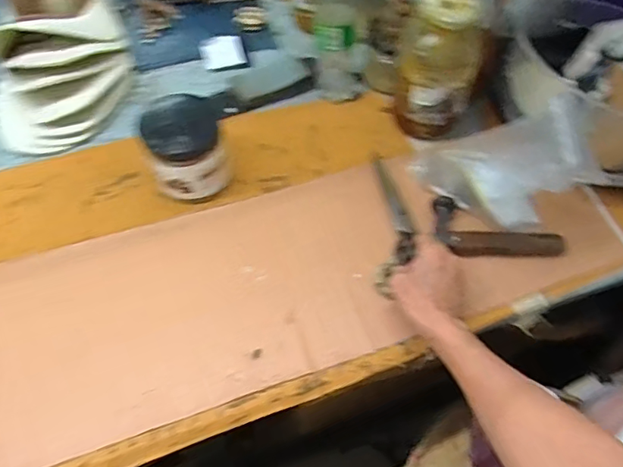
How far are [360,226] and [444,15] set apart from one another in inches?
9.78

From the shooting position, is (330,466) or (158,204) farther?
(330,466)

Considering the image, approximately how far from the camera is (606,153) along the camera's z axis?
620 mm

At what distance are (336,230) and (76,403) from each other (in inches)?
12.71

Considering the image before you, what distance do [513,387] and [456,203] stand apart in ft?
0.969

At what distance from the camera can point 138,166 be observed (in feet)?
2.160

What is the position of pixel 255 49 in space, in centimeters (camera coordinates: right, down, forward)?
(-8.2, -27.6, 78.3)

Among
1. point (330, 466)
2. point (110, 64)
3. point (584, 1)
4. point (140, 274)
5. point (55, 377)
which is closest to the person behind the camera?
point (55, 377)

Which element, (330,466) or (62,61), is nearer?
(62,61)

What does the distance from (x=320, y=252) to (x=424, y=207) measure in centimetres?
14.0

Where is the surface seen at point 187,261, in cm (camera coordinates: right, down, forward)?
(-13.8, 3.1, 58.3)

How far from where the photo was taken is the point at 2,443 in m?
0.488

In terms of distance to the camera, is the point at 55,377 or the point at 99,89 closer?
the point at 55,377

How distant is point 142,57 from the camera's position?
0.787 m

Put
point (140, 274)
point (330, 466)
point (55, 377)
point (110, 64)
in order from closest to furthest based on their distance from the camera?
point (55, 377)
point (140, 274)
point (110, 64)
point (330, 466)

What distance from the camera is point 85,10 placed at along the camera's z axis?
2.459 ft

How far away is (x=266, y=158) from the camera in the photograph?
2.167 feet

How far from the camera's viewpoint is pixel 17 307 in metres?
0.546

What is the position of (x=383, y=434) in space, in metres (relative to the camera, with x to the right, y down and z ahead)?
(0.168, 0.469, 1.172)

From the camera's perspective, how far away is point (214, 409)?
19.55 inches

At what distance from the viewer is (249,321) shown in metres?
0.549

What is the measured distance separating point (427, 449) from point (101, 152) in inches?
22.60

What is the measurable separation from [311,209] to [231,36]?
32.8 centimetres
